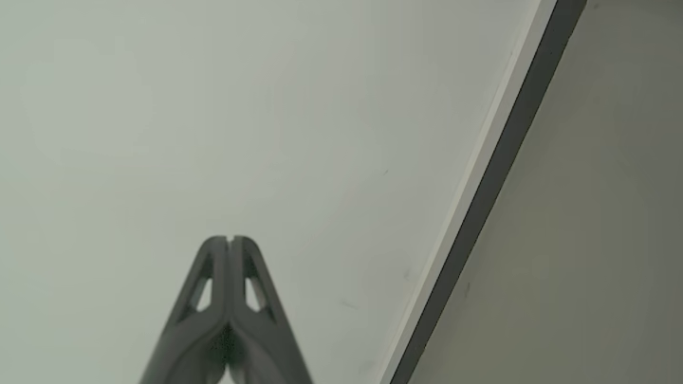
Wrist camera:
Estimate the distance from the camera to point [352, 29]. Use inches.
24.6 inches
Estimate the distance from the camera to point [26, 97]. Use inches.
21.6 inches
Estimate the distance from the camera to point [115, 108]. Use inches.
23.2 inches
Estimate the distance from the camera to point [199, 16]. Use inches.
22.2 inches
Estimate the distance from the camera to point [558, 248]. Use inches.
27.6 inches
